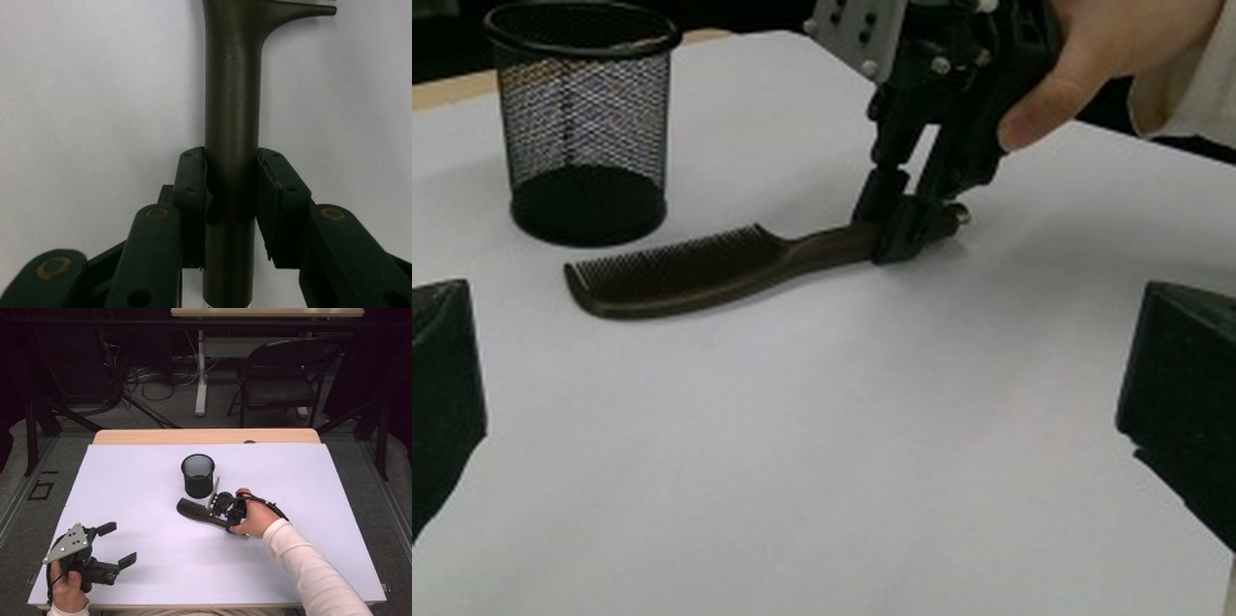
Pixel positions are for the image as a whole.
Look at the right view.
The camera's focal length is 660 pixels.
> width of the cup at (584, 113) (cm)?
It's about 7.5 centimetres across.
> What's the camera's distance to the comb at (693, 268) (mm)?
Around 318 millimetres.
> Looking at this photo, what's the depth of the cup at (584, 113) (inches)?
Around 11.5 inches.
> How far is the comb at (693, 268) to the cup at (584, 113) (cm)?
roughly 8.6 centimetres
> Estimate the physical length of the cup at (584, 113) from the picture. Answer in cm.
It's about 12.7 centimetres long.
